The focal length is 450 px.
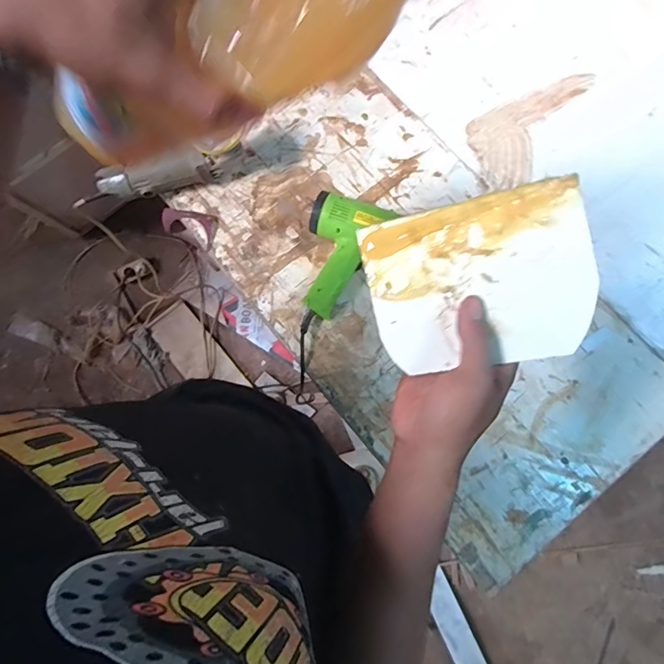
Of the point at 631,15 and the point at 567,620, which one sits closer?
the point at 631,15

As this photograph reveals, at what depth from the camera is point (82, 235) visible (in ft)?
5.899

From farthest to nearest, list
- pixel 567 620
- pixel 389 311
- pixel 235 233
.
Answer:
pixel 567 620, pixel 235 233, pixel 389 311

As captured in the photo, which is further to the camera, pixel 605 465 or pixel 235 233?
pixel 235 233

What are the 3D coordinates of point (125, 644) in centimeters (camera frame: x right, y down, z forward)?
(-8.5, 12.9, 18.8)

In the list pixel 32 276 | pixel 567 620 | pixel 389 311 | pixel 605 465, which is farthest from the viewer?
pixel 32 276

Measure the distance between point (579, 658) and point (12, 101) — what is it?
7.032 feet

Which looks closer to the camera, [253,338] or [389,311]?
[389,311]

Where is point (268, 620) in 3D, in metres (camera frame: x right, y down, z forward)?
(-0.034, 0.154, 0.242)

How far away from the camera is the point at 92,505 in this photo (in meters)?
0.226

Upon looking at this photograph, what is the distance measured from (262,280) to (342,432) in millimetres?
897

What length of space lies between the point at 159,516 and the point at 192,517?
2.2 cm

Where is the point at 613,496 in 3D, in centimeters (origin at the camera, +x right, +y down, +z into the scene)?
(99.0, 57.7, 159.8)

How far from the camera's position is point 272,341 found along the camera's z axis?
1.603 m

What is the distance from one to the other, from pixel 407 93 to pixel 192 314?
3.510 ft

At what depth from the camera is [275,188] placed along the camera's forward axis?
80.8 cm

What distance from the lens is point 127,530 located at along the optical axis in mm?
235

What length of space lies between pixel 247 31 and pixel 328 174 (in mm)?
608

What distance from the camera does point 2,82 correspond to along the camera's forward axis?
38.73 inches

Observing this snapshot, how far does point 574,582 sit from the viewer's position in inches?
57.29

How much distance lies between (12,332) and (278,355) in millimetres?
1070

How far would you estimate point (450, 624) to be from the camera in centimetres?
137.9

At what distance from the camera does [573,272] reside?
310mm
